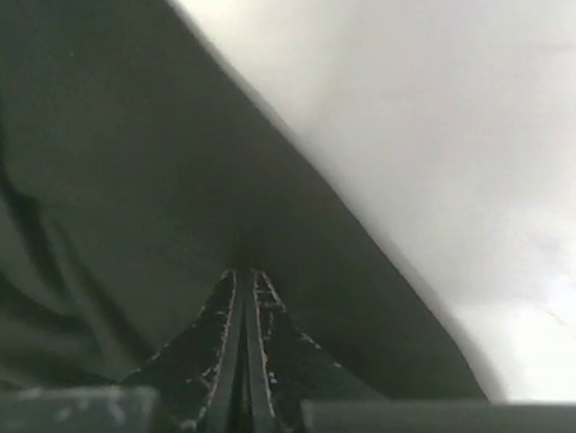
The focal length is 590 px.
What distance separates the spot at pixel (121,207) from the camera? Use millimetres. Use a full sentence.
The spot at pixel (121,207) is at a depth of 146 mm.
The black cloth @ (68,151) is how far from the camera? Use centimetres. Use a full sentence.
The z-distance from the camera to the black cloth @ (68,151) is 14.3 cm.
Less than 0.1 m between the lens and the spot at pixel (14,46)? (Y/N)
N
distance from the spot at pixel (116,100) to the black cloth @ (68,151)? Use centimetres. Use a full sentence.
The spot at pixel (116,100) and the black cloth @ (68,151) sit about 2.4 cm from each other.
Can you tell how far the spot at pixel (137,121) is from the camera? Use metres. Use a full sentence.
The spot at pixel (137,121) is at a depth of 0.130 m.
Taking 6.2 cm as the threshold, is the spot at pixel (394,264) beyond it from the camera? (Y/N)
Y
